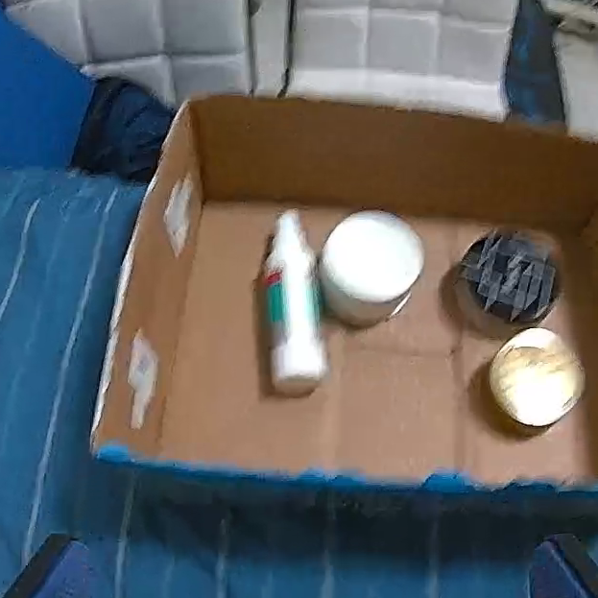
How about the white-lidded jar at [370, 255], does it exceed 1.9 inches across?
yes
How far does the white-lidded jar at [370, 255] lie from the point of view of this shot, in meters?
0.410 meters
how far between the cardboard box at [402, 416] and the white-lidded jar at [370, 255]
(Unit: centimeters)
11.7 centimeters
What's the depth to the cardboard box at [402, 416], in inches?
16.7 inches
